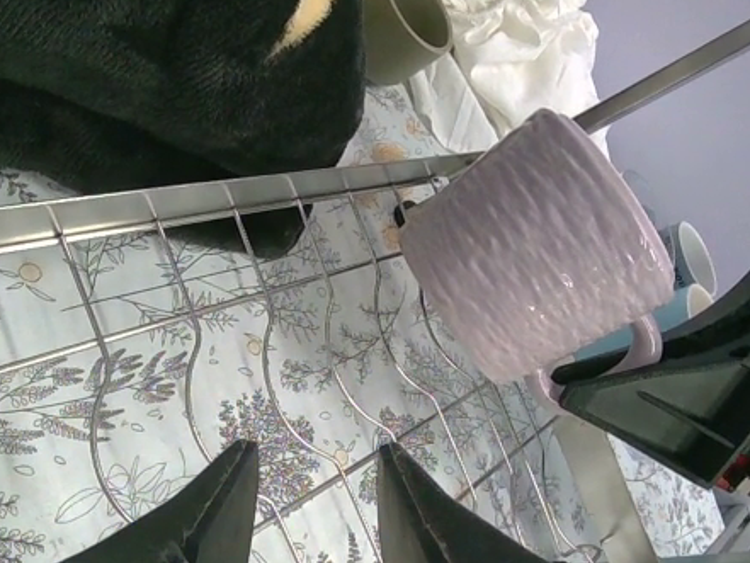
is the mug seen at (534, 255) more right than the gripper fingers
Return JSON. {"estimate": true}
How far in front of the tool tip does the mug seen at (534, 255) sit along the gripper's pointing direction, ignoring sideways offset, in inches? Return JSON. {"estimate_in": 5}
fingertips to the blanket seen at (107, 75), forward component along the gripper's pointing direction only, in inches? Return JSON. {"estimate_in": 5}
Which side would I find the blanket on relative to my fingers, left or right? Return JSON. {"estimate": "left"}
